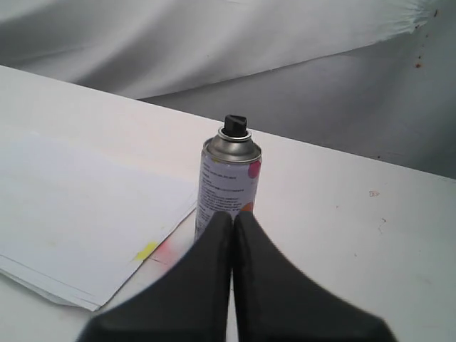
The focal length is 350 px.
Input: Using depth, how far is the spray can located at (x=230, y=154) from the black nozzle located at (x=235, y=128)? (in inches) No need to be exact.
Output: Roughly 1 inch.
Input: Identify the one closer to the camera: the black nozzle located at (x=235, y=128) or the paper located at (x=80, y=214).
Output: The black nozzle is nearer.
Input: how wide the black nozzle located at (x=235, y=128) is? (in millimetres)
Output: roughly 21 millimetres
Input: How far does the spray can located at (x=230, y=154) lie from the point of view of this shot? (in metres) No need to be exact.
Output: The spray can located at (x=230, y=154) sits about 0.32 metres away.
